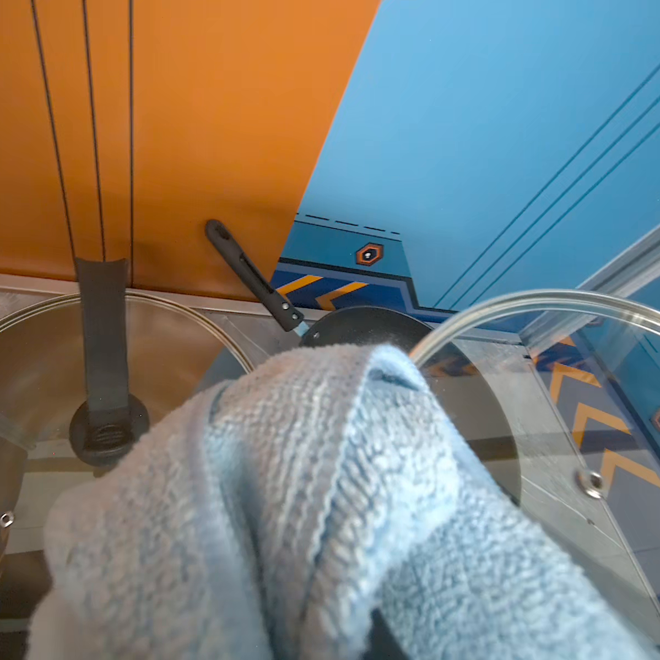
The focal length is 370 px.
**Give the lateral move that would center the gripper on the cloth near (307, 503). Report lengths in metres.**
Best guess: 0.004 metres right.

